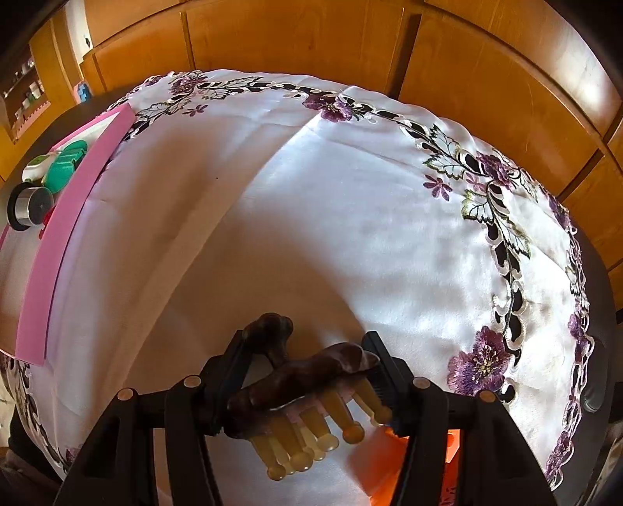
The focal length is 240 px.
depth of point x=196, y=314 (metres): 0.120
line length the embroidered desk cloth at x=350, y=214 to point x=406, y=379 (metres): 0.110
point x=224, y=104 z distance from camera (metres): 0.207
